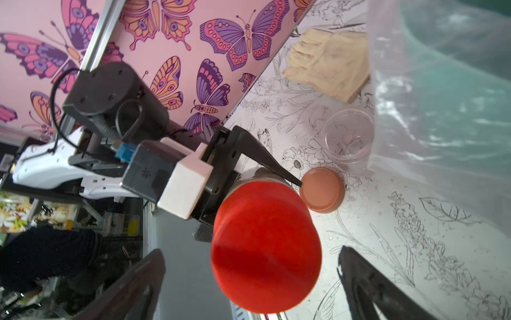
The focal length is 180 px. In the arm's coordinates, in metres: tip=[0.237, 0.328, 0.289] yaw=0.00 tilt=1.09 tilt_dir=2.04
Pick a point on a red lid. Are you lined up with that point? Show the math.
Red lid: at (265, 248)
Where the gripper would land, going straight down: (252, 259)
Error right in the image ≈ 0.008 m
Error up in the image ≈ 0.005 m
Image right, in the arm's axes = (cos(yaw), sin(yaw)) = (cos(0.00), sin(0.00)) = (1.000, 0.000)
Image up, in the arm's axes = (-sin(yaw), cos(yaw)) = (0.000, 1.000)
Move = error right × image right + error up × image up = 0.008 × (1.000, 0.000) + 0.005 × (0.000, 1.000) = (0.008, 0.005) m
Target = tip + move = (0.237, 0.328) + (0.008, 0.005) = (0.245, 0.333) m
Length of the move = √(0.008² + 0.005²) = 0.009 m
Lined up (within 0.02 m)? 0.009 < 0.02, so yes
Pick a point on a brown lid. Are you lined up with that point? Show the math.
Brown lid: at (321, 190)
Where the gripper would land, going straight down: (252, 259)
Error right in the image ≈ -0.047 m, after correcting for the viewing angle (in raw pixels, the point is right of the landing spot)
Error up in the image ≈ 0.102 m
Image right, in the arm's axes = (cos(yaw), sin(yaw)) = (cos(0.00), sin(0.00)) = (1.000, 0.000)
Image up, in the arm's axes = (-sin(yaw), cos(yaw)) = (0.000, 1.000)
Move = error right × image right + error up × image up = -0.047 × (1.000, 0.000) + 0.102 × (0.000, 1.000) = (-0.047, 0.102) m
Target = tip + move = (0.237, 0.328) + (-0.047, 0.102) = (0.190, 0.430) m
Length of the move = √((-0.047)² + 0.102²) = 0.112 m
Lined up (within 0.02 m)? 0.112 ≥ 0.02, so no
